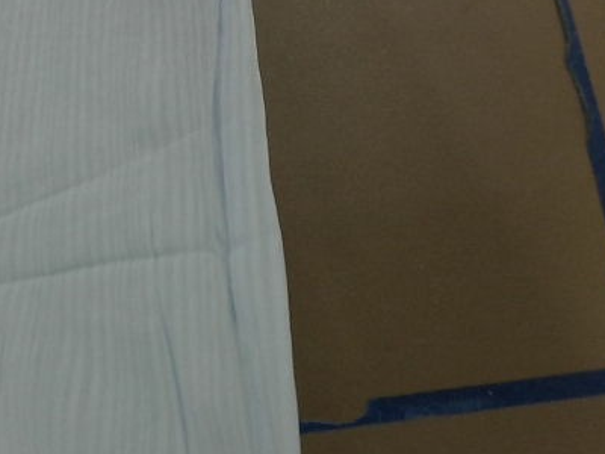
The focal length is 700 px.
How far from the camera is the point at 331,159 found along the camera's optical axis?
1.016 ft

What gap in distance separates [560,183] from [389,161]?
0.074 metres

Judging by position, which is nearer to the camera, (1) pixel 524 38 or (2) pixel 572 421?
(2) pixel 572 421

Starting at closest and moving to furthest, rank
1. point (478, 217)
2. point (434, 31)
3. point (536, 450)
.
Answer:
point (536, 450), point (478, 217), point (434, 31)

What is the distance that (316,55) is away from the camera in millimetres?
322

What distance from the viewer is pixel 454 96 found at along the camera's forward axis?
321 millimetres

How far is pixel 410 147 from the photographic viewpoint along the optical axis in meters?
0.314

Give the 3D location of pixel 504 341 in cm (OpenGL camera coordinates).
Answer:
(8.2, -4.6, -29.6)

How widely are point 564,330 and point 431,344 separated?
0.179 ft

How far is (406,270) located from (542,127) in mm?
90

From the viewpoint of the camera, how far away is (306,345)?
0.951 ft

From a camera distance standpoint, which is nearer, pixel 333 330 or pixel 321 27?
pixel 333 330

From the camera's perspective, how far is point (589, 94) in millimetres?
324

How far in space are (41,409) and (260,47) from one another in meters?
0.184

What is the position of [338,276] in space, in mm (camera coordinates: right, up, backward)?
(15, -21, -298)

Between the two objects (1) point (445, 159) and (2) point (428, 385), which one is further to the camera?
(1) point (445, 159)

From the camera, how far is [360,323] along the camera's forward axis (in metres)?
0.294

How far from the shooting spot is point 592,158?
0.316 metres

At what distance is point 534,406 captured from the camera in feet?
0.953

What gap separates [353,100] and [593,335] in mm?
140

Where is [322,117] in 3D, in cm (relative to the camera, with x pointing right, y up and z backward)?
(0.9, 4.9, -31.4)

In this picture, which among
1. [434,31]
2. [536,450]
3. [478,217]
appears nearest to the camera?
[536,450]
